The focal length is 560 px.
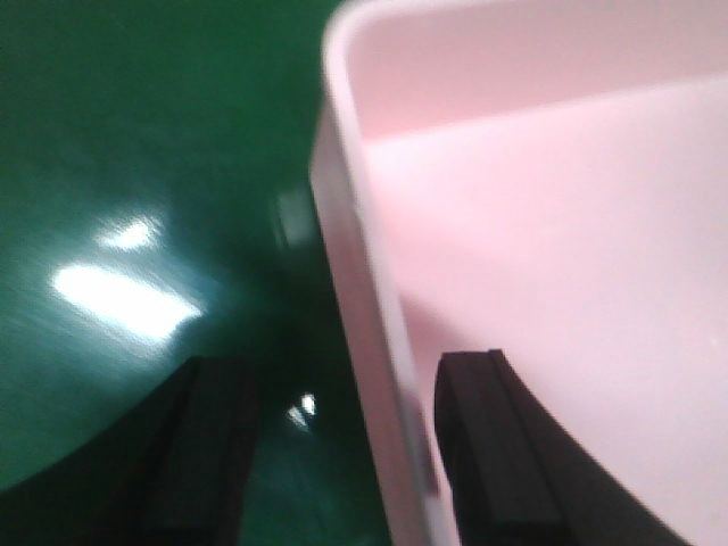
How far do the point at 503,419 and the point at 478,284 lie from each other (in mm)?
130

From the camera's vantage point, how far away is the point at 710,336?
9.06 inches

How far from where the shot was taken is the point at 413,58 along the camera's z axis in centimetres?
15.5

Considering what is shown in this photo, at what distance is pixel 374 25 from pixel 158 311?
0.13 m

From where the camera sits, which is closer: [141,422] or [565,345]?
[141,422]

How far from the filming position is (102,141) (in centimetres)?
20.7

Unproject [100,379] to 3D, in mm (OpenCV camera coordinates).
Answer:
(-88, 46, 197)

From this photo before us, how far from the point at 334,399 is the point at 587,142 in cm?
14.4

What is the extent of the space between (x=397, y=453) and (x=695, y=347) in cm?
16.8

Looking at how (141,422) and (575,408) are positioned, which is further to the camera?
(575,408)

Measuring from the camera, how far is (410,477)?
0.12 metres

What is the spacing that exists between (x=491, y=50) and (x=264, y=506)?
169 mm

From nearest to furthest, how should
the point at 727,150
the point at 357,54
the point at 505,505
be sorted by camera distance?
the point at 505,505 → the point at 357,54 → the point at 727,150

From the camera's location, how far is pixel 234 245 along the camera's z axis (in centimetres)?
20.8

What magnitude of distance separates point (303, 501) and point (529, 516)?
147 millimetres

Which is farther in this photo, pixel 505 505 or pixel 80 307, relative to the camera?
pixel 80 307

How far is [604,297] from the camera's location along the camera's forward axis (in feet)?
0.74

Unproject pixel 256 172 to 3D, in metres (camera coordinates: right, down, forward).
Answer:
(-0.036, -0.029, 0.212)

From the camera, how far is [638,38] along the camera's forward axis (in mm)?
182

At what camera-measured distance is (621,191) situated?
230 mm

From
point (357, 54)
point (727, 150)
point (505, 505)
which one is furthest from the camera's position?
point (727, 150)

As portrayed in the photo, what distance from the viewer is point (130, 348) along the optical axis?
199 mm

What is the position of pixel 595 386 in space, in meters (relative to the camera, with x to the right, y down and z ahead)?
(0.095, 0.054, 0.221)
